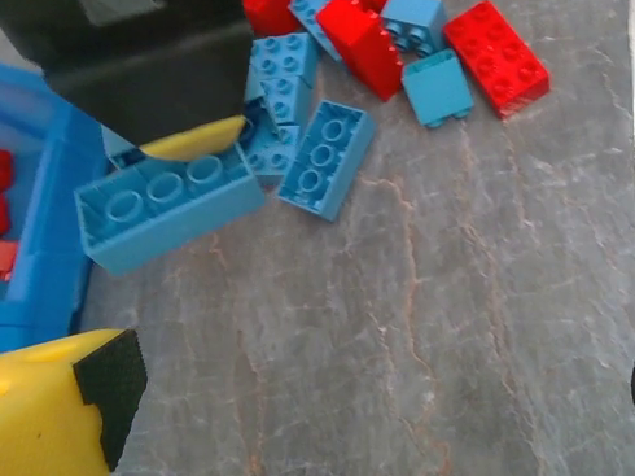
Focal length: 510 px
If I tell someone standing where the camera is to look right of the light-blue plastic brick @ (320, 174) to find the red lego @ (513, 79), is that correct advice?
Yes.
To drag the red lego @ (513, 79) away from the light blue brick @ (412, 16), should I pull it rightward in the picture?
Yes.
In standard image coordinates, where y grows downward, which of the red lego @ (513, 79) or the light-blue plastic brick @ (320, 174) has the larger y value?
The light-blue plastic brick.
